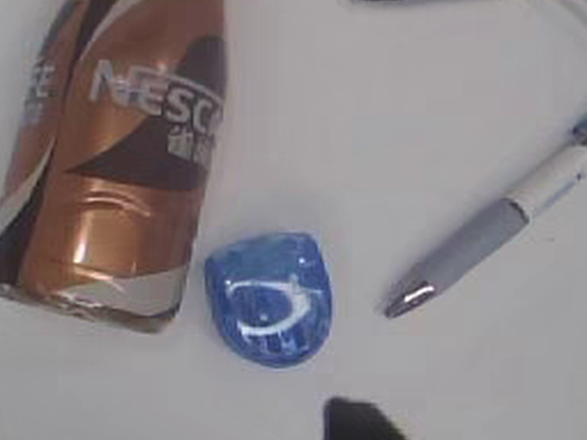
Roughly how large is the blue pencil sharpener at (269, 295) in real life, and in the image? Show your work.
True size ~ 4.1 cm
Edges: (258, 236), (284, 367)
Apparent size = sqrt((284 - 258)**2 + (367 - 236)**2) = 134 px
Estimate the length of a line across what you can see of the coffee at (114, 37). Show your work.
True size ~ 5.2 cm
Edges: (51, 23), (226, 63)
Apparent size = sqrt((226 - 51)**2 + (63 - 23)**2) = 180 px
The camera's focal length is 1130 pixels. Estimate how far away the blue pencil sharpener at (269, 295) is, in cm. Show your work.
Depth = focal length * true size / apparent size = 1130 * 4.1 / 134 = 34.6 cm
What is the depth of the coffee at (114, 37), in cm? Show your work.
Depth = focal length * true size / apparent size = 1130 * 5.2 / 180 = 32.6 cm
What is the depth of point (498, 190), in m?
0.379
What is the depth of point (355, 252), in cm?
37.1
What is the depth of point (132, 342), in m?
0.359
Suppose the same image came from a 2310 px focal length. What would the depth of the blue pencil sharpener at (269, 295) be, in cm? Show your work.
Depth = focal length * true size / apparent size = 2310 * 4.1 / 134 = 70.7 cm
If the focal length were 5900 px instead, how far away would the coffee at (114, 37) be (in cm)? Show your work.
Depth = focal length * true size / apparent size = 5900 * 5.2 / 180 = 170.4 cm
